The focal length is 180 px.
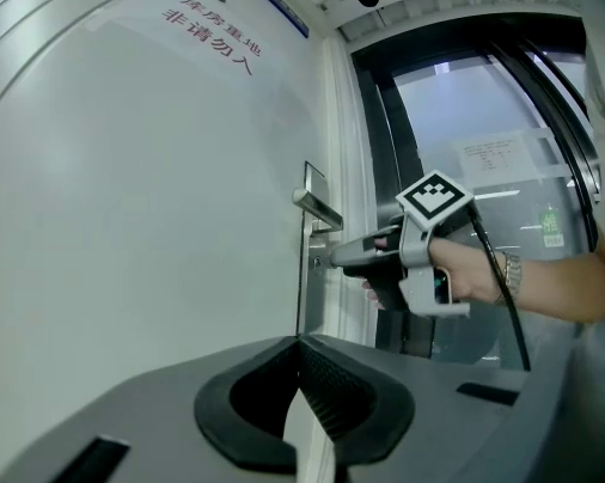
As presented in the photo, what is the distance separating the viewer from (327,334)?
0.331 metres

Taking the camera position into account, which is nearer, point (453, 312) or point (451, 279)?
point (453, 312)

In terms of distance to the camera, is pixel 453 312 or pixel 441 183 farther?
pixel 441 183

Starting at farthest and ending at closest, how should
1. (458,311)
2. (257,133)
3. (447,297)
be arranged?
(257,133) > (447,297) > (458,311)

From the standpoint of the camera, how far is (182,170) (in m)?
0.166

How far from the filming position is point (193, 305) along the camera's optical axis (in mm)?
162

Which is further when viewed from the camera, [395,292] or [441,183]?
[395,292]

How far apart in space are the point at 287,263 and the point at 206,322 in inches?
5.76

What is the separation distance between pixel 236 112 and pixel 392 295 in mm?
341

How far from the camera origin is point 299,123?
0.345 metres

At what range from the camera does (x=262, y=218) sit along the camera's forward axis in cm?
24.9

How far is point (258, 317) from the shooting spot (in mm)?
226

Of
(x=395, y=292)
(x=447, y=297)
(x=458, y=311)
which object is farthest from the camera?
(x=395, y=292)

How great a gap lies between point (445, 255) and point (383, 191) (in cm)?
59.3

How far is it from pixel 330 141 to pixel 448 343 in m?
0.791

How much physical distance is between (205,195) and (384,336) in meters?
0.711

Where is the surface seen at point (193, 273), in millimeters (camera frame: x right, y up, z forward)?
(-113, -33, 167)

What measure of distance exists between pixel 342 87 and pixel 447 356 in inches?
40.62

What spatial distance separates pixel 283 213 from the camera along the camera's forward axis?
285 mm

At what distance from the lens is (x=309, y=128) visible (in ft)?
1.219

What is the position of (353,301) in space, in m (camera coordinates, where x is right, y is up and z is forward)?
(0.110, -0.129, 0.370)

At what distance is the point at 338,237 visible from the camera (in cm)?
37.1

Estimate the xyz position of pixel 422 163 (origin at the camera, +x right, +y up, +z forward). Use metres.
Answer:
(0.520, 0.341, 0.674)
